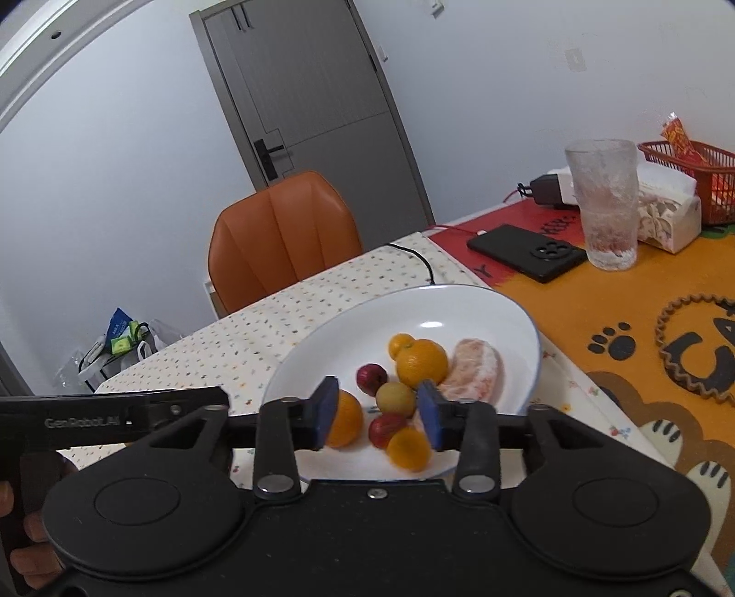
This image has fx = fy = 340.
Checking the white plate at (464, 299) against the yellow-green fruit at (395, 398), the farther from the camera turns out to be the white plate.
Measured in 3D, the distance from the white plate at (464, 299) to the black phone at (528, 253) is 0.143 meters.
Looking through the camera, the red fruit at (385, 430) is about 0.206 meters away.
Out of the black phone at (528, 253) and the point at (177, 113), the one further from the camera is the point at (177, 113).
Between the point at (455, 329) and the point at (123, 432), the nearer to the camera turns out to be the point at (123, 432).
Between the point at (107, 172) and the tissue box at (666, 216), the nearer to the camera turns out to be the tissue box at (666, 216).
